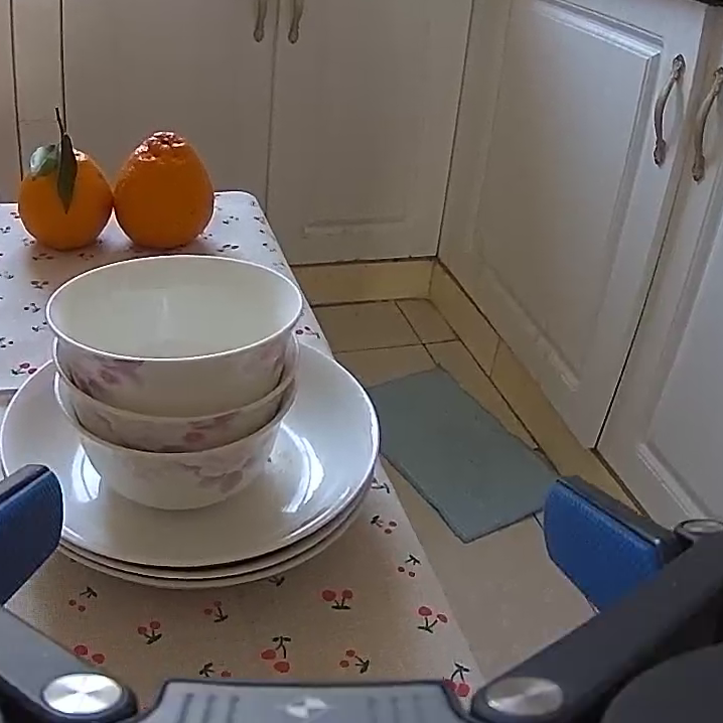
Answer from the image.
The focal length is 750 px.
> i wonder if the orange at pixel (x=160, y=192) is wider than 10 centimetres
nope
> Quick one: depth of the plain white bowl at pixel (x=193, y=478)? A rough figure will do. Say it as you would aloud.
thirty centimetres
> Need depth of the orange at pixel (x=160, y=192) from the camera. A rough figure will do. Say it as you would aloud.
fifty-seven centimetres
